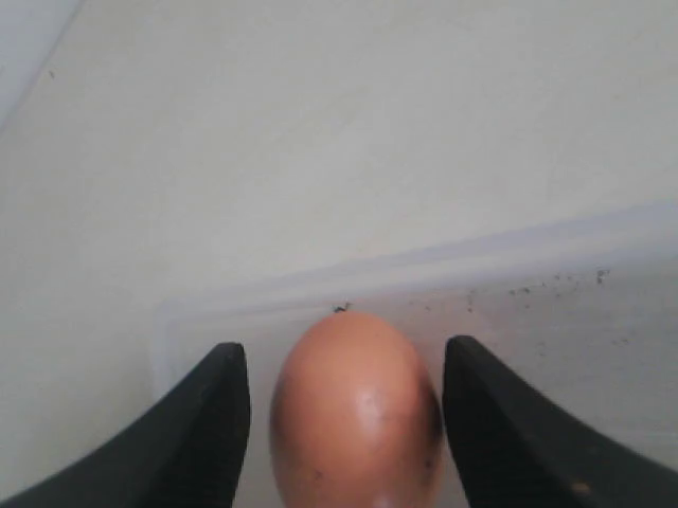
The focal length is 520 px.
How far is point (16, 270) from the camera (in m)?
0.325
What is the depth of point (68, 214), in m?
0.285
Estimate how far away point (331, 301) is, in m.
0.172
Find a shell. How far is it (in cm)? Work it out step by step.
Location: (354, 423)
Edges: (271, 409), (439, 409)
Apparent size = 439 - 271 = 168 px
Actual size ≈ 3.7 cm
Depth = focal length × actual size / apparent size = 520 × 3.7 / 168 = 11.5 cm
